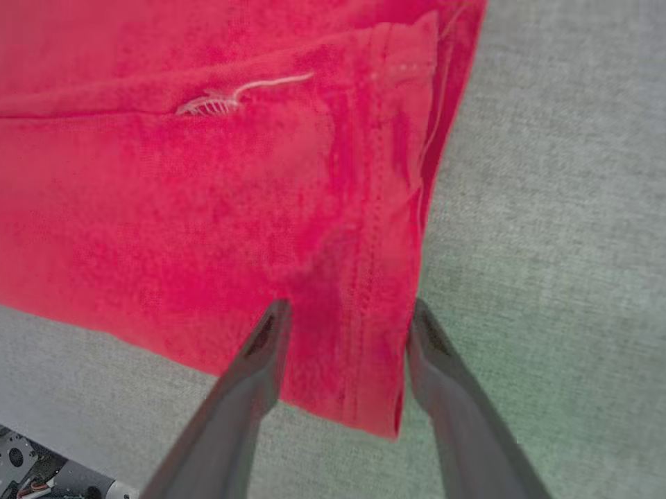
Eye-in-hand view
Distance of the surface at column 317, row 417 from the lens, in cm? It's roughly 12.2 cm from the lens.
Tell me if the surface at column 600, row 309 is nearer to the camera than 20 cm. Yes.
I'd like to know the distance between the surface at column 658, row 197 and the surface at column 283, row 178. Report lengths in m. It's about 0.109 m.
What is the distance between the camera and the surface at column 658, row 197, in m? That's 0.091 m.
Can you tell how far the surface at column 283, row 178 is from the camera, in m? 0.112 m, roughly.
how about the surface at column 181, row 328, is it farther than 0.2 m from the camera No.
